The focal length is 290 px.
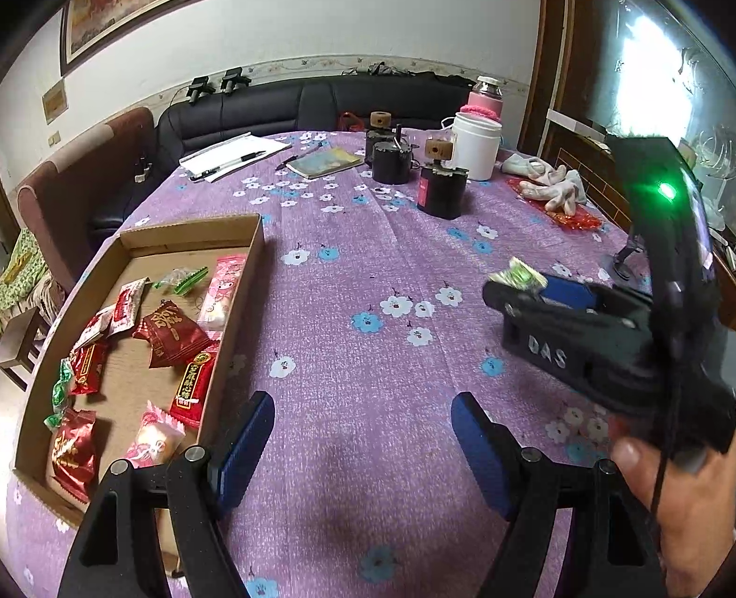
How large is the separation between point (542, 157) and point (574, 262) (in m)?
1.33

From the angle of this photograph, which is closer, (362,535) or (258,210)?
(362,535)

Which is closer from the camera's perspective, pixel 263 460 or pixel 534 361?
pixel 534 361

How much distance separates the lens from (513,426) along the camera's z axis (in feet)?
0.55

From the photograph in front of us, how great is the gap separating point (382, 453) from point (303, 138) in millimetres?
601

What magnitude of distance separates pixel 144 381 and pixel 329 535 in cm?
17.6

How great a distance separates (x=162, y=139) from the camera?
1053mm

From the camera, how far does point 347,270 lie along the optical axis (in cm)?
26.6

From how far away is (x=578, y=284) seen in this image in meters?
0.16

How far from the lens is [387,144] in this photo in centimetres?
38.3

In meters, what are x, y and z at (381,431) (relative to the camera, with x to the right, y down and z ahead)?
(0.009, 0.083, 0.168)

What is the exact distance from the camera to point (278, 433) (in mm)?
162

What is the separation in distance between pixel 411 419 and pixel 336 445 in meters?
0.05

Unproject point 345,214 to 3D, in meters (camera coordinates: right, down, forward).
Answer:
(-0.026, -0.098, 0.324)

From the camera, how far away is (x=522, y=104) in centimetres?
132.7

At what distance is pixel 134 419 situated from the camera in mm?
147

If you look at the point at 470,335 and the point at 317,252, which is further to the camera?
the point at 317,252

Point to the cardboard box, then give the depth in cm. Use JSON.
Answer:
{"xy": [243, 294], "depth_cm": 21.5}
